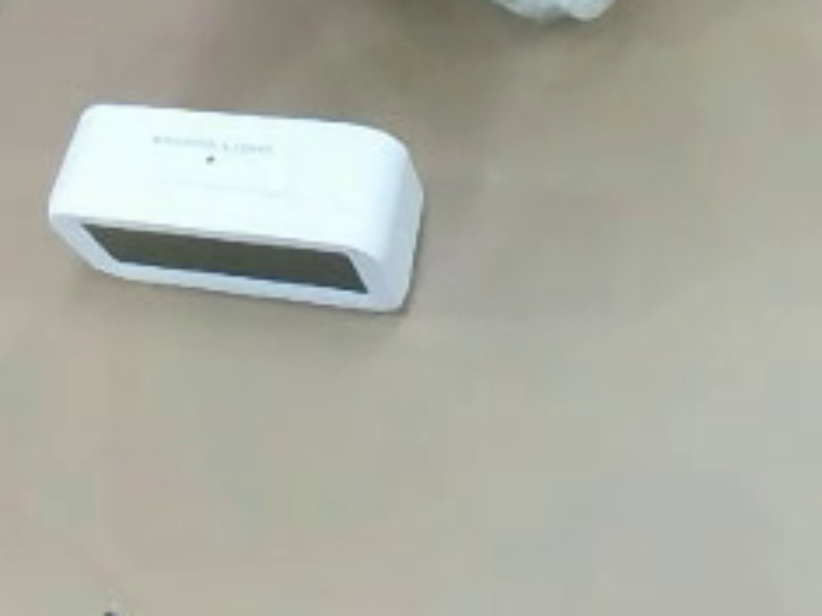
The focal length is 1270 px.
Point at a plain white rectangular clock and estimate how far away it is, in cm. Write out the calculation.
Location: (239, 204)
Endpoints: (56, 179), (417, 225)
Size in pixels = √((417 - 56)² + (225 - 179)²) = 364 px
True size ≈ 13.8 cm
Depth = focal length · true size / size in pixels = 1270 · 13.8 / 364 = 48.1 cm
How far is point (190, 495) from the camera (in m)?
0.488
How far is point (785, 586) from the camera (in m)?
0.439
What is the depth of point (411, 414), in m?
0.485
